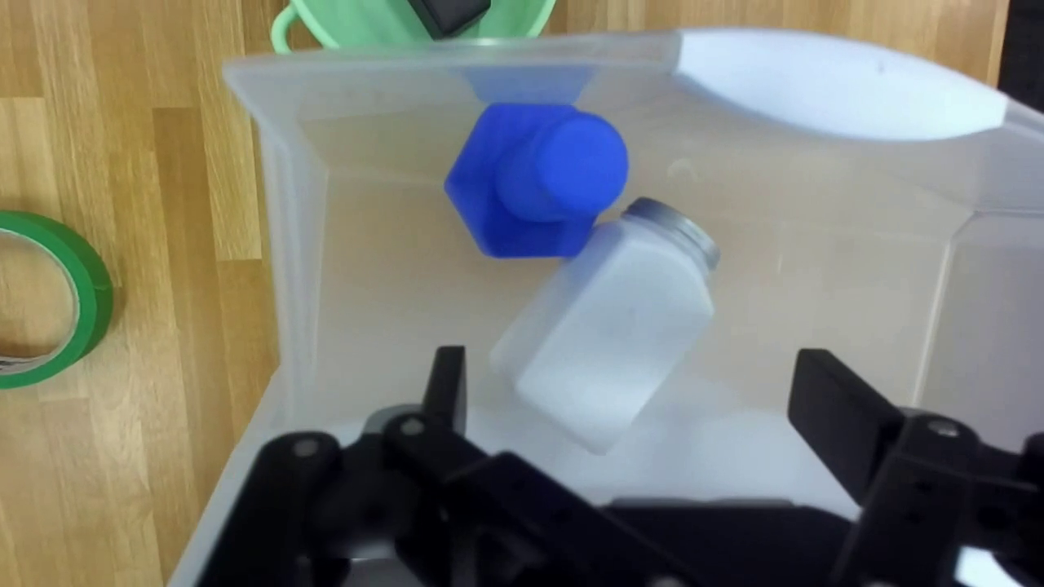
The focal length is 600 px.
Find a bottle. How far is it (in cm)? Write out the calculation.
Position in the image: (589, 351)
Opposite edges: (542, 411), (690, 220)
Apparent size = √((690 − 542)² + (411 − 220)²) = 242 px
Real size ≈ 6.6 cm
Depth = focal length × real size / apparent size = 600 × 6.6 / 242 = 16.4 cm
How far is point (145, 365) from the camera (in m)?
0.379
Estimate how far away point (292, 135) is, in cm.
11.5
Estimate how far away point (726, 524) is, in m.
0.092
